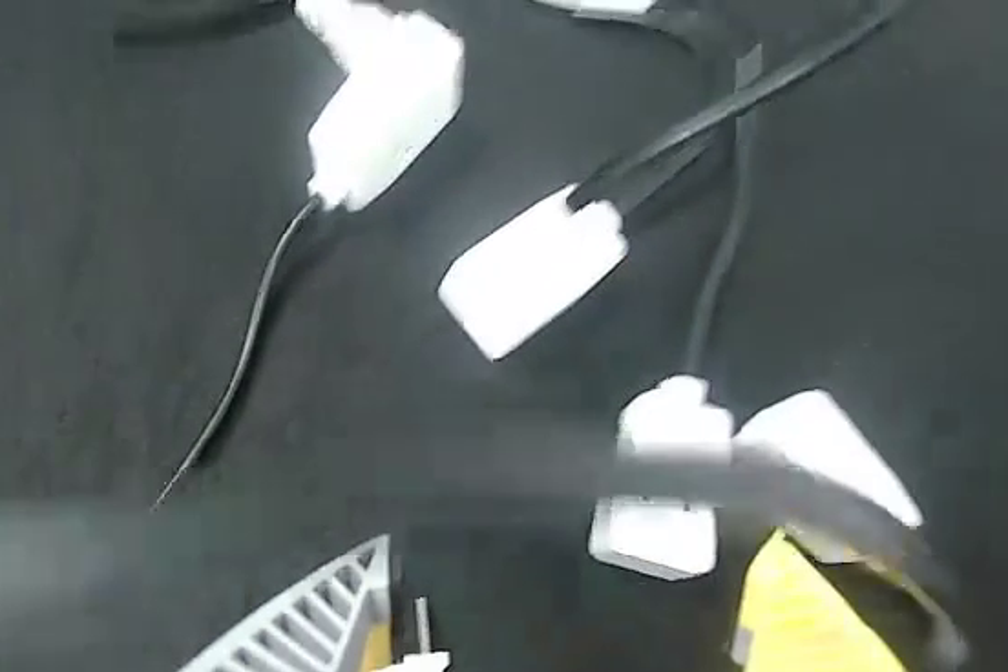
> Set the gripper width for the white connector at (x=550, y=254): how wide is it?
About 30 millimetres
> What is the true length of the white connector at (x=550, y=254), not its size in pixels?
About 57 millimetres
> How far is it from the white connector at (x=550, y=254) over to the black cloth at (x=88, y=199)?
About 137 millimetres
